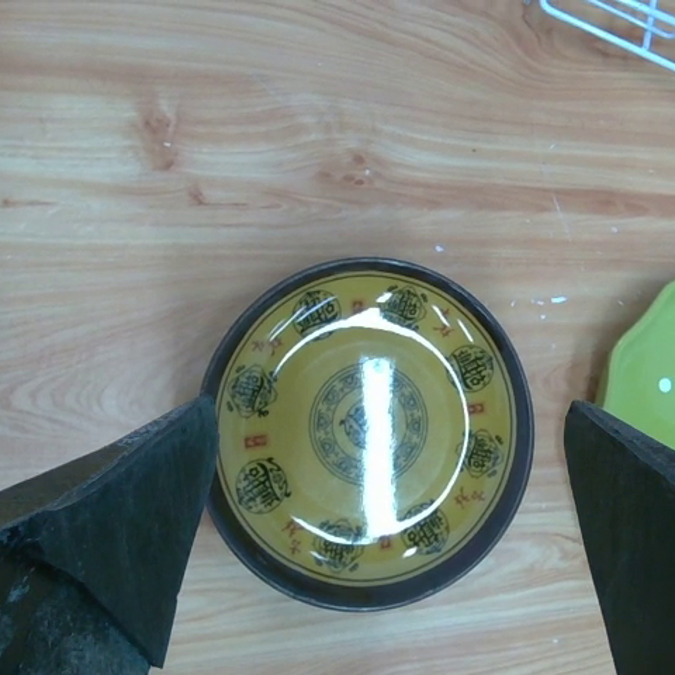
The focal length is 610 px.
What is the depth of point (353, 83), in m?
0.30
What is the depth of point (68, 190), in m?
0.26
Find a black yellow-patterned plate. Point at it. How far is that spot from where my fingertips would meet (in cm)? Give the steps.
Where the fingertips would meet: at (390, 415), depth ≈ 14.9 cm
Black yellow-patterned plate: at (366, 383), depth ≈ 27.5 cm
Ahead = object depth - fingertip depth = 27.5 - 14.9 = 12.6 cm
Right of the fingertips ≈ -1.2 cm
Down from the fingertips ≈ 0.0 cm
Distance = sqrt(ahead^2 + right^2 + down^2) = sqrt(12.6^2 + (-1.2)^2 + 0.0^2) = 12.7 cm
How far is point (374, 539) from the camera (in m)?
0.27
